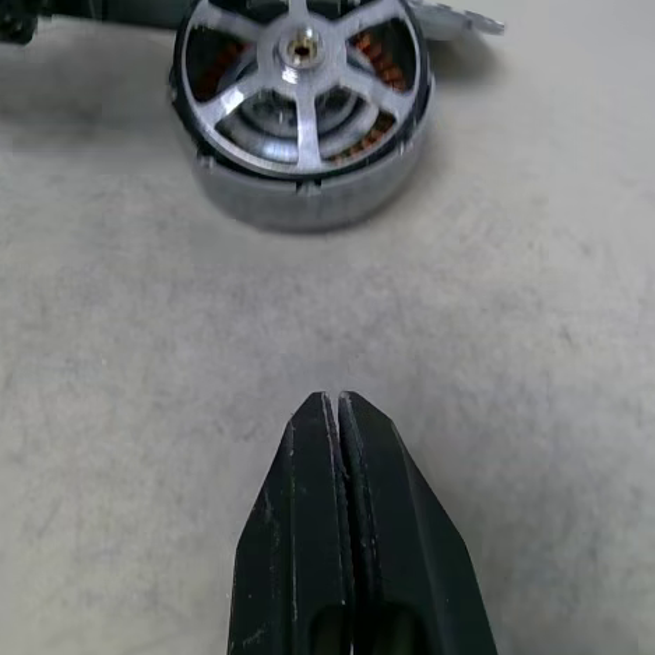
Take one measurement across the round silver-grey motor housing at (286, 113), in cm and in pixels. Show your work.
True size: about 6.6 cm
Opposite edges: (178, 113), (429, 113)
Size in pixels = 429 - 178 = 251 px
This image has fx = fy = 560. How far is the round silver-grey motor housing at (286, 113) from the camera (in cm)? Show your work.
Distance = focal length * true size / size in pixels = 560 * 6.6 / 251 = 14.7 cm
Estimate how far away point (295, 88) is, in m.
0.146
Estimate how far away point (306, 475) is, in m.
0.076
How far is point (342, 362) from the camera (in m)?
0.137
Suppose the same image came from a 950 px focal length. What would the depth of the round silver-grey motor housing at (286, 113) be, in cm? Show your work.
Distance = focal length * true size / size in pixels = 950 * 6.6 / 251 = 25.0 cm
